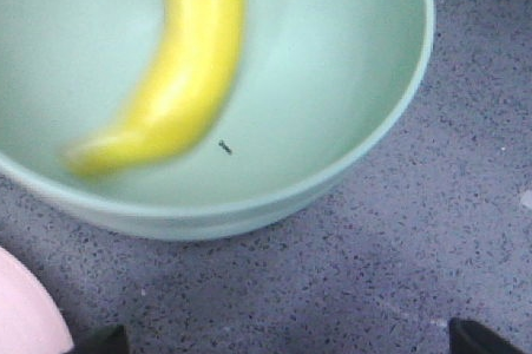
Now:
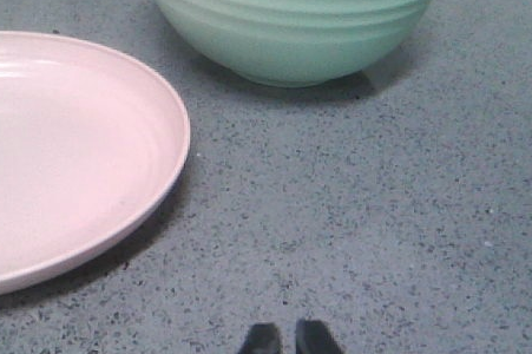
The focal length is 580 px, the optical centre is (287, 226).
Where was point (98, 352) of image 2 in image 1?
out of view
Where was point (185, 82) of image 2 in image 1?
hidden
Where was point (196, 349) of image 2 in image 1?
out of view
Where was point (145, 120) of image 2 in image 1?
[18, 324]
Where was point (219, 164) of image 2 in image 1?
out of view
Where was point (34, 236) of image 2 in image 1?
out of view
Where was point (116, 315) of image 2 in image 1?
out of view
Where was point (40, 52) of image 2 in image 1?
out of view
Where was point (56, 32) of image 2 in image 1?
out of view
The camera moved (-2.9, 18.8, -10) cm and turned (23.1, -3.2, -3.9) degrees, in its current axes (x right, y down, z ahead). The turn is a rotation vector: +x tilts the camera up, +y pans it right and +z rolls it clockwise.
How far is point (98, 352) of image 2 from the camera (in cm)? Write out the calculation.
Match in image 1: out of view, so can't triangulate
Depth by eye ≈ 22.0 cm
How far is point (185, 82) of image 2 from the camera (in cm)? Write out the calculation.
Match in image 1: hidden, so can't triangulate
Depth by eye ≈ 37.5 cm
